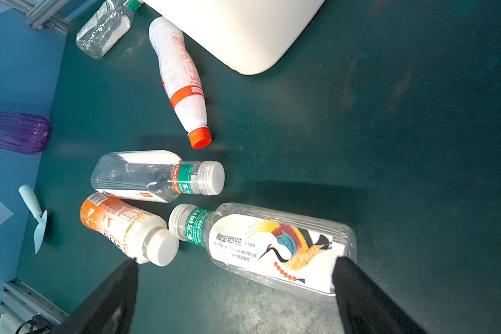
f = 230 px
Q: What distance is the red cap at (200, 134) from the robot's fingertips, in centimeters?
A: Roughly 23 cm
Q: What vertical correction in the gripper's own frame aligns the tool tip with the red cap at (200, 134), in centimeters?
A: Down 5 cm
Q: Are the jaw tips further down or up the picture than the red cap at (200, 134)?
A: Down
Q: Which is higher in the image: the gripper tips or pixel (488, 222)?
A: Pixel (488, 222)
